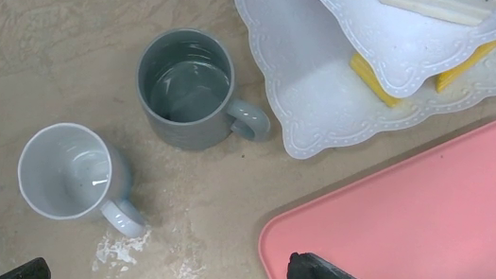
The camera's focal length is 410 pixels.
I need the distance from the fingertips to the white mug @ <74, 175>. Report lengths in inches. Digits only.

12.7

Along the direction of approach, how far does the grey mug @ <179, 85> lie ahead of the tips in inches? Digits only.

11.4

